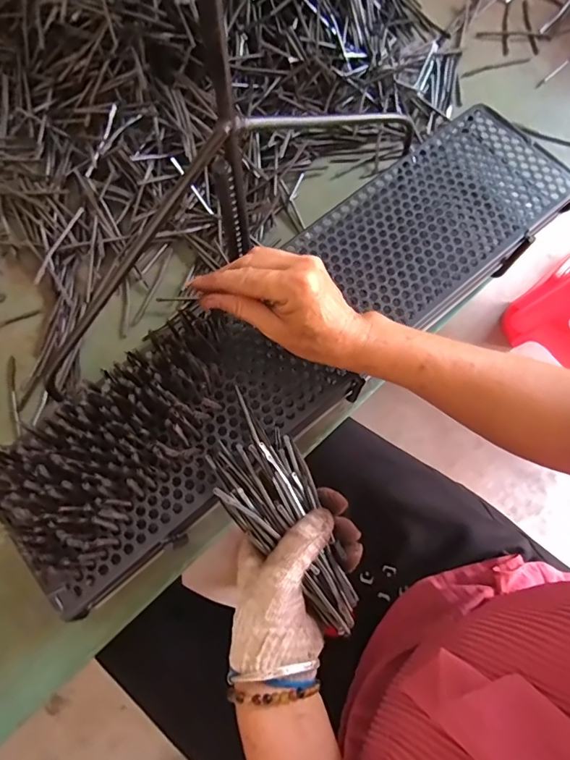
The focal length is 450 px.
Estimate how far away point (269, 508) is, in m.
0.325
